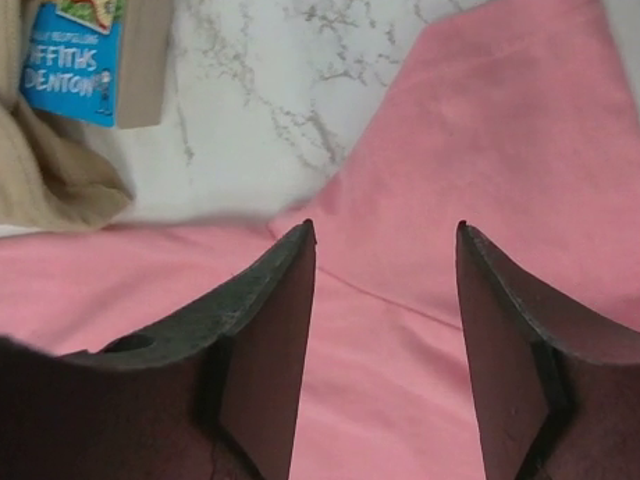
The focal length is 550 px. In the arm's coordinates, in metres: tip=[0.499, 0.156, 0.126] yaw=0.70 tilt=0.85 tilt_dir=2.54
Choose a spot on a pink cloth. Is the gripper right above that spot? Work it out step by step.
Pink cloth: pixel (507, 131)
Where the gripper would land: (447, 196)
Gap right in the image ≈ 0.025 m
Gap up in the image ≈ 0.028 m
Image right, in the arm's axes = (cos(yaw), sin(yaw)) = (cos(0.70), sin(0.70)) = (0.765, 0.644)
Image up, in the arm's axes = (-sin(yaw), cos(yaw)) = (-0.644, 0.765)
Move = gap right · image right + gap up · image up = 0.025 · (0.765, 0.644) + 0.028 · (-0.644, 0.765) = (0.001, 0.038) m
Goal = tip + move = (0.499, 0.156) + (0.001, 0.038) = (0.500, 0.194) m
Length of the move = √(0.001² + 0.038²) = 0.038 m
Lined up (within 0.02 m)? 0.038 ≥ 0.02, so no
